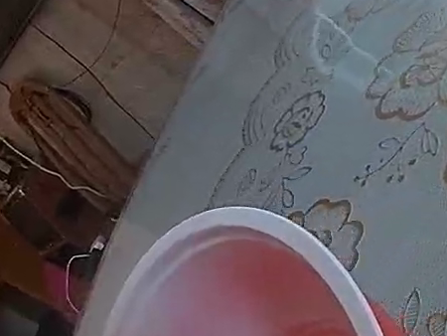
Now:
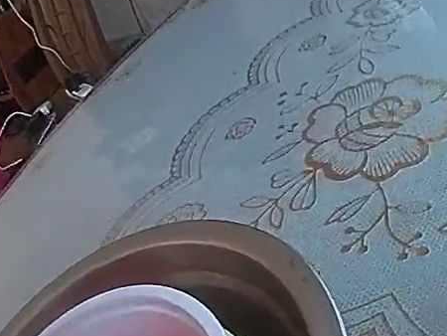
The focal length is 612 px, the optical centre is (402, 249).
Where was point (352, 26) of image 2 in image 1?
[274, 151]
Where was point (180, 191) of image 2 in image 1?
out of view
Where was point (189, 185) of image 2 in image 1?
out of view
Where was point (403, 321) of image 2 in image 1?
out of view
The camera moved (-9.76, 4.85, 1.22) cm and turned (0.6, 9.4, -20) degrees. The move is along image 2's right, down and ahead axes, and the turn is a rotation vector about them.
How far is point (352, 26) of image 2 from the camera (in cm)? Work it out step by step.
Same point in image 1: (274, 151)
Lens distortion: too large to triangulate
Depth by eye ≈ 40.8 cm
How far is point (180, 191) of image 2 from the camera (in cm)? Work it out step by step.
Same point in image 1: out of view, so can't triangulate
Depth by eye ≈ 33.3 cm
